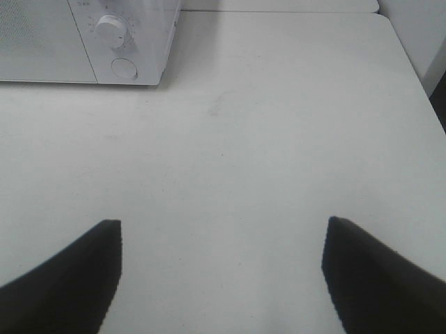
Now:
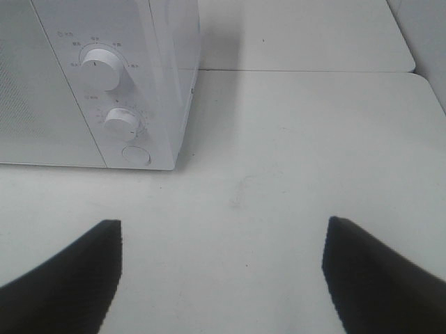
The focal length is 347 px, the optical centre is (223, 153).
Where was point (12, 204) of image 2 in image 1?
[11, 114]
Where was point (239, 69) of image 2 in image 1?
[218, 10]
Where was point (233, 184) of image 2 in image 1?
[212, 99]
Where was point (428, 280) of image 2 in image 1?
on the gripper
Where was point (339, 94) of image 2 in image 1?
[310, 30]
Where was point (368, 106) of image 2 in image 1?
[335, 39]
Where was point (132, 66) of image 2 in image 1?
out of view
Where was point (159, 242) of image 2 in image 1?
[146, 141]
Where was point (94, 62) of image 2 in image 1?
out of view
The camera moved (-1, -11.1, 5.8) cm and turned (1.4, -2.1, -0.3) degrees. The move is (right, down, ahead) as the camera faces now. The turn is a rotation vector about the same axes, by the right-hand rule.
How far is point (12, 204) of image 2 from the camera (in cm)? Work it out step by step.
In image 1: (11, 114)
Lens distortion: small
Corrected for the turn = (11, 114) rotated by (-1.4, 2.1, 0.3) degrees = (29, 122)
Shift in y = 122 - 204 = -82 px
Pixels from centre = 122 - 153 = -31 px
Depth = (focal length × move down - pixels from centre × move ahead) / shift = (347 × (-11.1) - (-31) × 5.8) / (-82) = (-3851.7 - (-179.8)) / (-82) = -3671.9 / (-82) = 44.8 cm
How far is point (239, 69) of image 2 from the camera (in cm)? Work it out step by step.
In image 1: (218, 10)
Lens distortion: small
Corrected for the turn = (218, 10) rotated by (-1.4, 2.1, 0.3) degrees = (231, 20)
Shift in y = 20 - 69 = -49 px
Pixels from centre = 20 - 153 = -133 px
Depth = (focal length × move down - pixels from centre × move ahead) / shift = (347 × (-11.1) - (-133) × 5.8) / (-49) = (-3851.7 - (-771.4)) / (-49) = -3080.3 / (-49) = 62.9 cm
